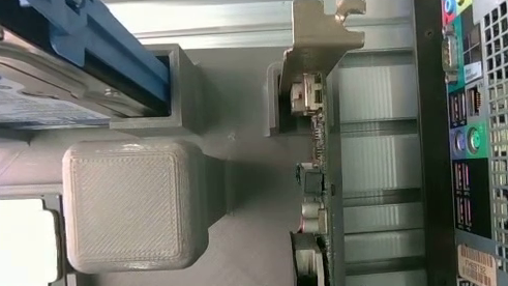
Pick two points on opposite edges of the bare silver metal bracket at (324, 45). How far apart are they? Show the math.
Physical span ~ 1.9 cm
Edges: (293, 45), (362, 47)
Apparent span = sqrt((362 - 293)**2 + (47 - 45)**2) = 69 px
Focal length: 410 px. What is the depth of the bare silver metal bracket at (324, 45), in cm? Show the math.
Distance from the camera = focal length * physical span / apparent span = 410 * 1.9 / 69 = 11.3 cm
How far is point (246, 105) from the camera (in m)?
0.225
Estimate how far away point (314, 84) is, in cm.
14.7
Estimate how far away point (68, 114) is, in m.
0.174
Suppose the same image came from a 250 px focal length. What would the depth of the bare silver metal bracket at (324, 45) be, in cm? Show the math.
Distance from the camera = focal length * physical span / apparent span = 250 * 1.9 / 69 = 6.9 cm
